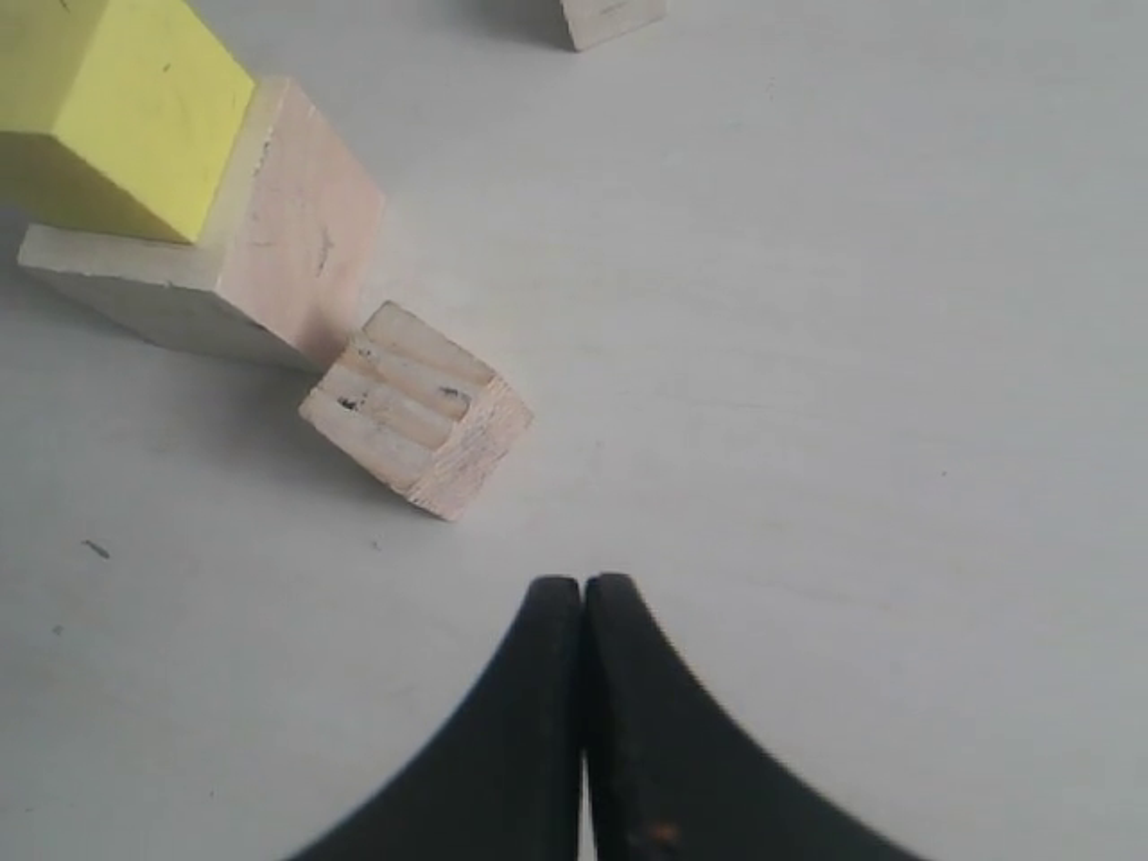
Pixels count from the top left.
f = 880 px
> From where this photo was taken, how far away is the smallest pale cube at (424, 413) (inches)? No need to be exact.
around 11 inches
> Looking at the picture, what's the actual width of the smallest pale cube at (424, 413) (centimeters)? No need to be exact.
around 7 centimeters
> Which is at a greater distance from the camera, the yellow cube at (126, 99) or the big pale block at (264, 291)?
the big pale block
